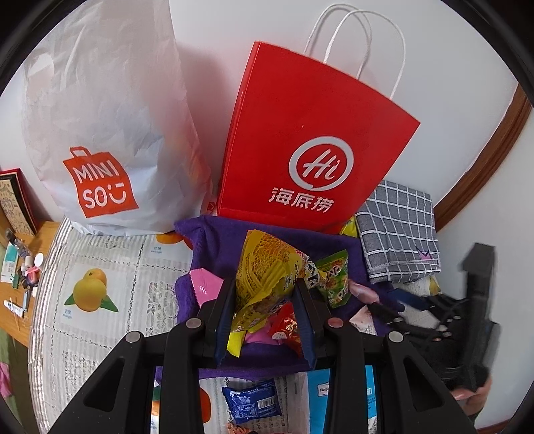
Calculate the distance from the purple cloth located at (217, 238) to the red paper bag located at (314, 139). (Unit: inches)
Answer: 7.3
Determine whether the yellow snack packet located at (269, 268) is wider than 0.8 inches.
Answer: Yes.
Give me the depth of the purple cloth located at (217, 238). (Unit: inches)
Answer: 11.4
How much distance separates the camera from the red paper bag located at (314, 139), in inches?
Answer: 8.1
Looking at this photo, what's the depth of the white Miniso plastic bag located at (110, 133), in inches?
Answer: 4.9
